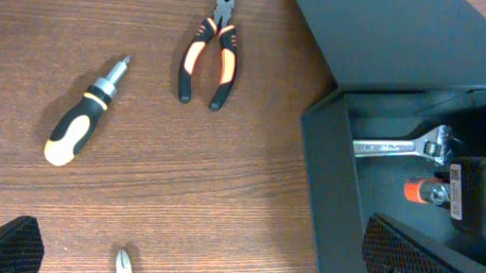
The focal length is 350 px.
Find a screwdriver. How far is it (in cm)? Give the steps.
Pixel: (72, 132)
Opposite edges: (49, 162), (129, 56)
Span in the image = sqrt((129 - 49)**2 + (162 - 56)**2) = 133 px
Real span ~ 12.1 cm
Depth = focal length * real span / span in the image = 350 * 12.1 / 133 = 31.8 cm
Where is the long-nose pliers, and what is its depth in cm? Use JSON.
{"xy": [217, 26], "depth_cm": 35.0}
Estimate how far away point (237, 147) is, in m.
0.334
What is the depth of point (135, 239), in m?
0.304
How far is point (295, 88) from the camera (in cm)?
35.7
